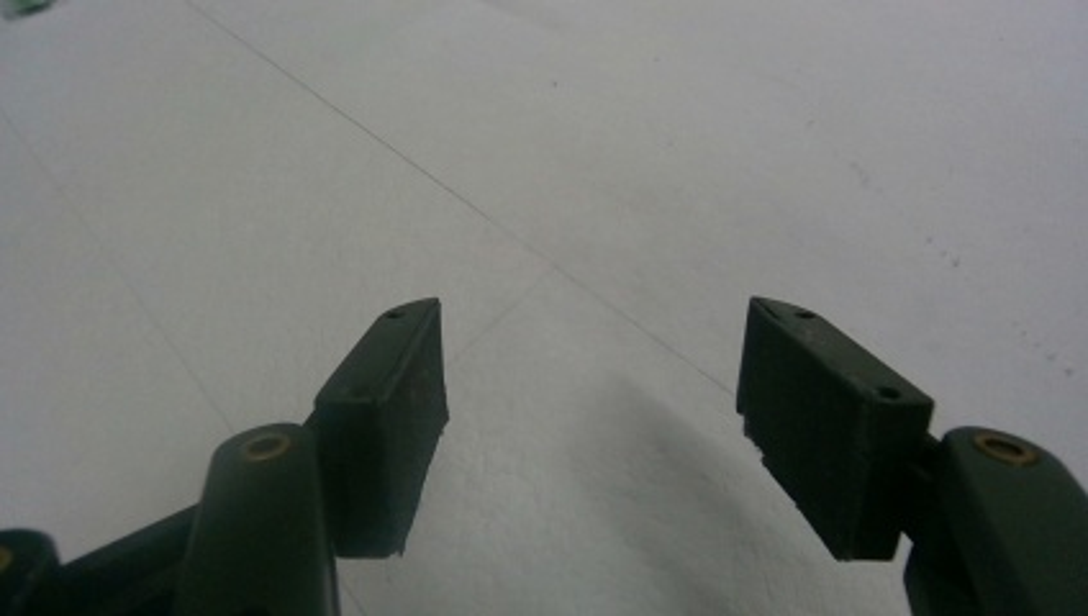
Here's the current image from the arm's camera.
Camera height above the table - 132 millimetres
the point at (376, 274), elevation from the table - 0 millimetres
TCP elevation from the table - 32 millimetres
